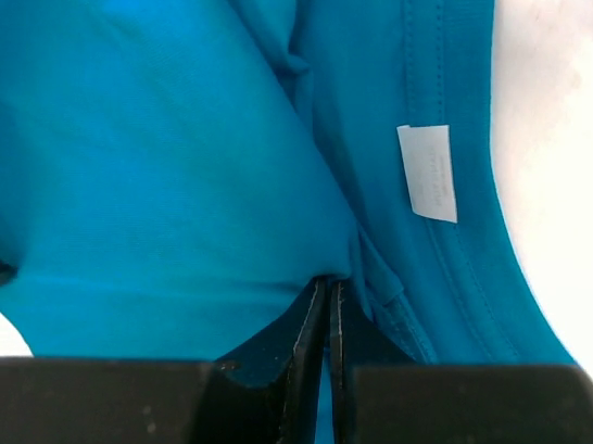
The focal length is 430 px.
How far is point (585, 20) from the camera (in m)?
0.10
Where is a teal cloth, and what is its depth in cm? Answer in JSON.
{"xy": [201, 161], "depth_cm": 13.3}
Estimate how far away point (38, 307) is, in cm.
16.7
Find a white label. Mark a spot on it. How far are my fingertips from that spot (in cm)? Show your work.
Where the fingertips would meet: pixel (329, 288), depth ≈ 14.9 cm
White label: pixel (426, 152), depth ≈ 12.3 cm
Forward = object depth - fingertip depth = 12.3 - 14.9 = -2.6 cm
Right of the fingertips ≈ 2.9 cm
Down from the fingertips ≈ -4.2 cm
Distance = √(forward² + right² + down²) = √((-2.6)² + 2.9² + (-4.2)²) = 5.7 cm
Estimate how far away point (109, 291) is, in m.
0.16
